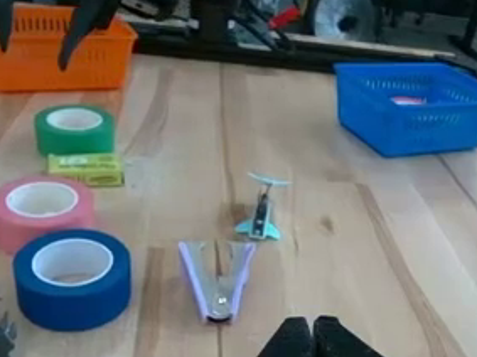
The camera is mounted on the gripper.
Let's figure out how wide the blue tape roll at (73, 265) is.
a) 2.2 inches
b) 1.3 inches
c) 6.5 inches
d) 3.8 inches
a
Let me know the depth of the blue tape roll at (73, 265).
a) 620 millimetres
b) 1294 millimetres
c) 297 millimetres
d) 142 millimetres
c
